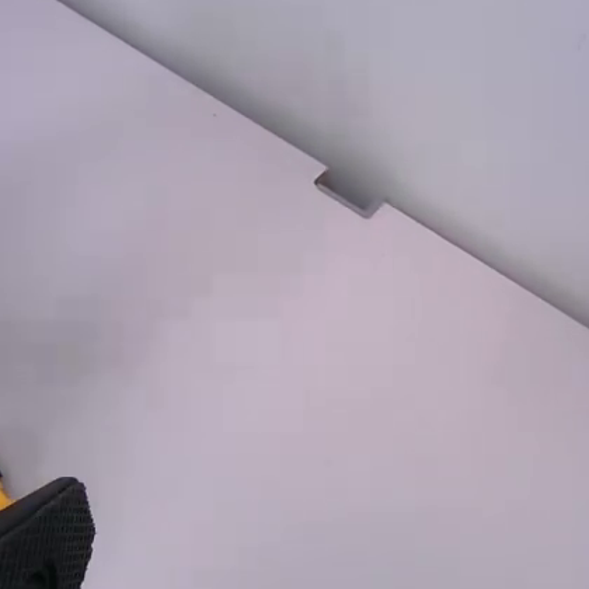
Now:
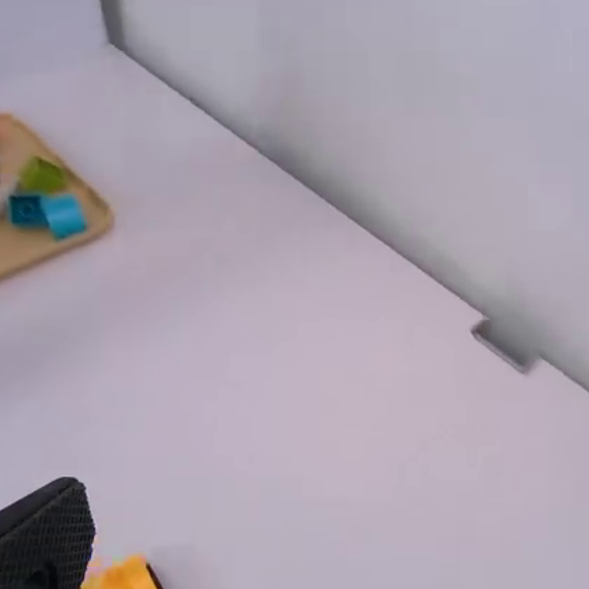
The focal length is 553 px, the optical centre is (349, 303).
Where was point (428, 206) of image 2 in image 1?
[256, 53]
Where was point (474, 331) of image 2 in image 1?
[316, 182]
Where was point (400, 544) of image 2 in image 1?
[248, 389]
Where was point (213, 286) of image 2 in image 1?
[22, 159]
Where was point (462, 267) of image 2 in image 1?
[299, 117]
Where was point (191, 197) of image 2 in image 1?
out of view
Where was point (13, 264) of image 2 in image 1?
out of view
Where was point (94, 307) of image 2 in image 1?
out of view
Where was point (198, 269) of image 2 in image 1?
[1, 141]
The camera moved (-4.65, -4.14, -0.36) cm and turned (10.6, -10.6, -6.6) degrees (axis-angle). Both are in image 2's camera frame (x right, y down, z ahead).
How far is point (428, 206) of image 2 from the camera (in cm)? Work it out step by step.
Match in image 1: (256, 53)
Lens distortion: small
Without the rotation = (256, 53) rotated by (-10.6, 10.6, 6.6) degrees = (383, 167)
Shift in x = 383 - 428 = -45 px
Pixels from centre = 383 - 349 = 34 px
Depth = (focal length * move right - pixels from centre * move ahead) / shift = (553 * (-4.65) - 34 * (-0.36)) / (-45) = (-2571.45 - (-12.24)) / (-45) = -2559.21 / (-45) = 56.9 cm
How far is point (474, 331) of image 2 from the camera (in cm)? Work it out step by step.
Match in image 1: (316, 182)
Lens distortion: small
Without the rotation = (316, 182) rotated by (-10.6, 10.6, 6.6) degrees = (426, 289)
Shift in x = 426 - 474 = -48 px
Pixels from centre = 426 - 349 = 77 px
Depth = (focal length * move right - pixels from centre * move ahead) / shift = (553 * (-4.65) - 77 * (-0.36)) / (-48) = (-2571.45 - (-27.72)) / (-48) = -2543.73 / (-48) = 53.0 cm
